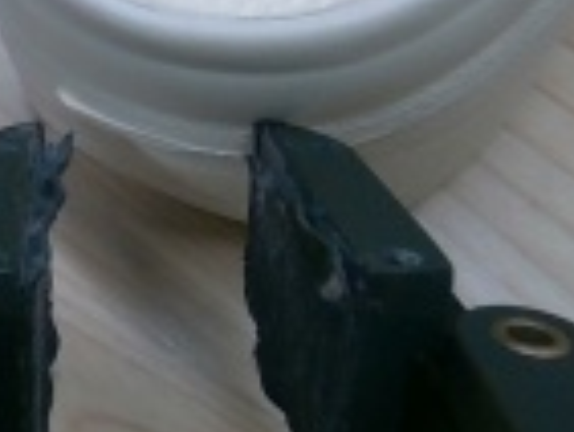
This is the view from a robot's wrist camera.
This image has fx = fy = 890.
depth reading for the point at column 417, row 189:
14.3 cm
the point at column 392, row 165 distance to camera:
11.8 cm
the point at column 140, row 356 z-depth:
13.3 cm
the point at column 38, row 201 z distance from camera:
8.4 cm
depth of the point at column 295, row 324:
8.9 cm
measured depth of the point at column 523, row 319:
7.8 cm
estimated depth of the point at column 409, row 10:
9.6 cm
